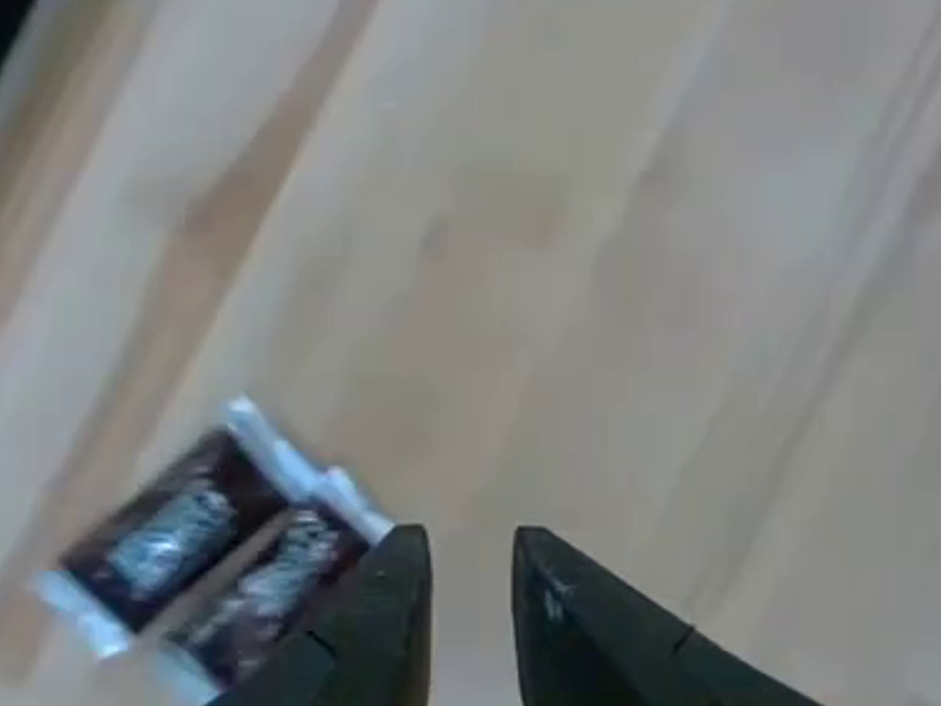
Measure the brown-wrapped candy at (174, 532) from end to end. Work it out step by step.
Real span ~ 7.8 cm
Opposite edges: (76, 621), (280, 437)
Span in pixels = sqrt((280 - 76)**2 + (621 - 437)**2) = 275 px
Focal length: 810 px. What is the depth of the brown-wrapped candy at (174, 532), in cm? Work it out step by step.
Distance = focal length * real span / span in pixels = 810 * 7.8 / 275 = 23.0 cm
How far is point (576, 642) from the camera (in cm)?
7.6
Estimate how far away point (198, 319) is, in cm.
23.7
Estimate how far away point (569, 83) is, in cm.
22.4
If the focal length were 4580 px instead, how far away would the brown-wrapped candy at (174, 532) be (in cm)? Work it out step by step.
Distance = focal length * real span / span in pixels = 4580 * 7.8 / 275 = 129.9 cm
